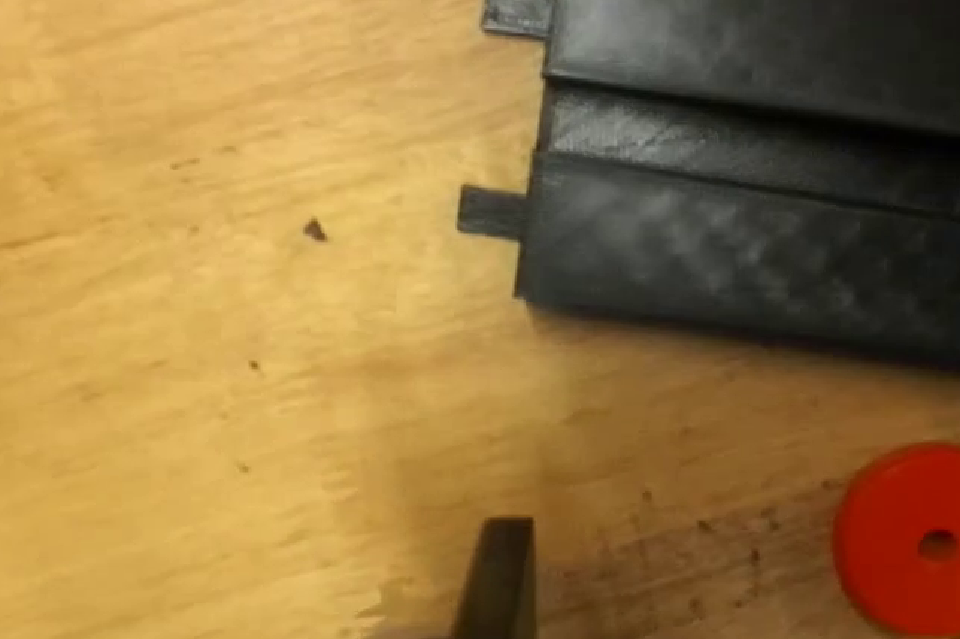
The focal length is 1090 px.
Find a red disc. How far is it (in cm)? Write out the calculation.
Position in the image: (936, 515)
Opposite edges: (933, 444), (933, 635)
Apparent span = 635 - 444 = 191 px
Physical span ~ 3.6 cm
Distance = focal length * physical span / apparent span = 1090 * 3.6 / 191 = 20.5 cm
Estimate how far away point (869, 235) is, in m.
0.187
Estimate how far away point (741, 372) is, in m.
0.206
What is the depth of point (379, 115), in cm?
19.6
